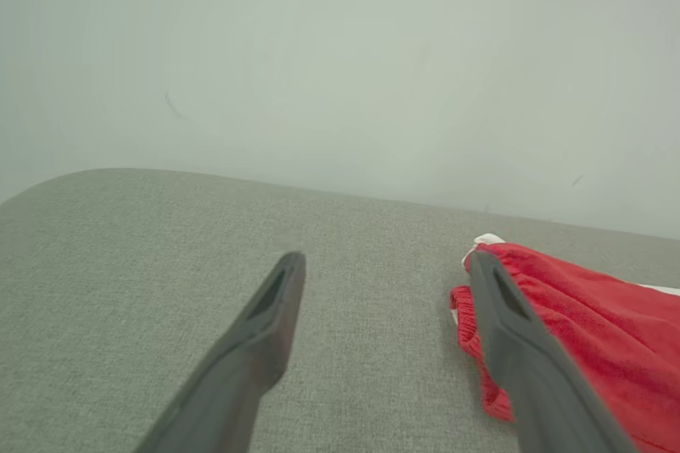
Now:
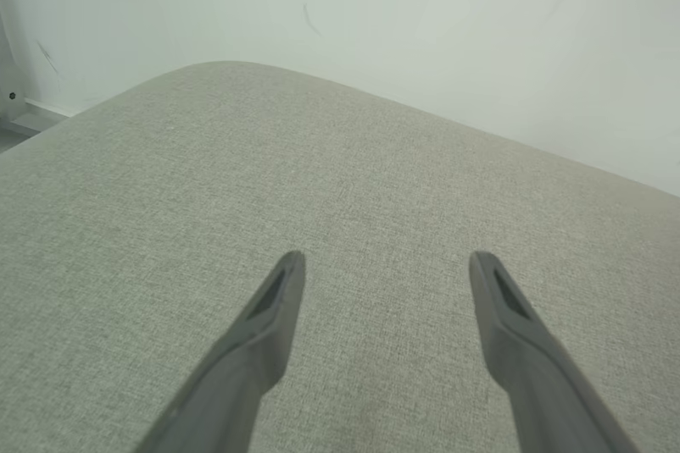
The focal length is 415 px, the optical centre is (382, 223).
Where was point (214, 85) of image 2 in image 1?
[50, 218]
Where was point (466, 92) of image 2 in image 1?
[352, 159]
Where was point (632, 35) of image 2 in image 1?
[496, 84]
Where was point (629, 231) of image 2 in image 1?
hidden
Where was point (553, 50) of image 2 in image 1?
[426, 107]
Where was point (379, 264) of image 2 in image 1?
hidden
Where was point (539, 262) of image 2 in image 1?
[412, 378]
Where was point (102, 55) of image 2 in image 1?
out of view
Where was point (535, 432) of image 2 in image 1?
on the gripper
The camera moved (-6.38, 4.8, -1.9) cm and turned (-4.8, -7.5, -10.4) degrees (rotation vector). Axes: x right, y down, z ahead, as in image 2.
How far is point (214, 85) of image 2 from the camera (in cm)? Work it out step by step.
In image 1: (50, 218)
Lens distortion: too large to triangulate
Estimated depth ≈ 37.2 cm
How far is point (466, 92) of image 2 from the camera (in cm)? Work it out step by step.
In image 1: (352, 159)
Lens distortion: small
Without the rotation = (352, 159) rotated by (4.8, 7.5, 10.4) degrees = (422, 123)
Parallax in x = 422 − 466 = -44 px
Pixels from centre = 422 − 382 = 40 px
Depth = (focal length × move right − pixels from centre × move ahead) ÷ parallax = (415 × (-6.38) − 40 × (-1.9)) ÷ (-44) = (-2647.7 − (-76)) ÷ (-44) = -2571.7 ÷ (-44) = 58.4 cm
